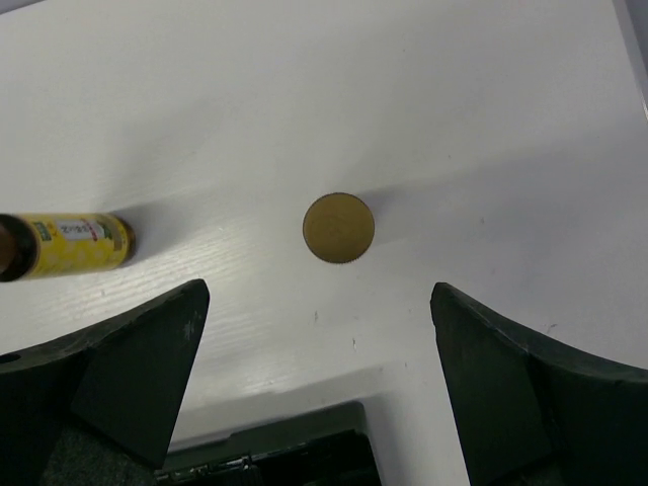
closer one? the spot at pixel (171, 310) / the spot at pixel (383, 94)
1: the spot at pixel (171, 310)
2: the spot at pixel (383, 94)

1

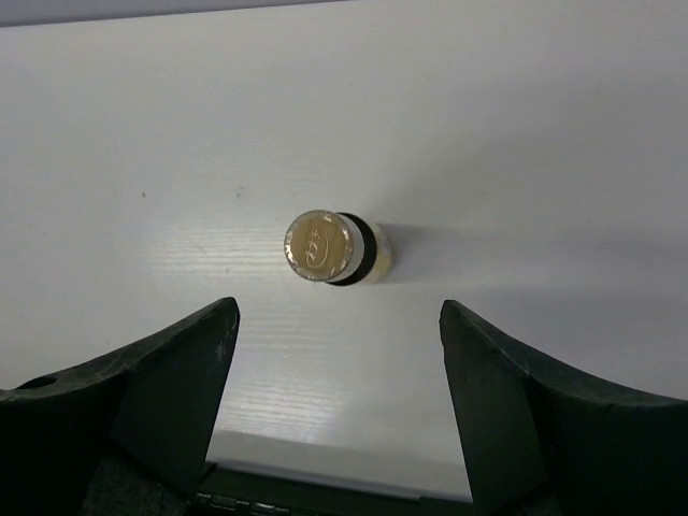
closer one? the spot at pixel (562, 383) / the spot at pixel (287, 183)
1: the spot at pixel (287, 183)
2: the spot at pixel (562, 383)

2

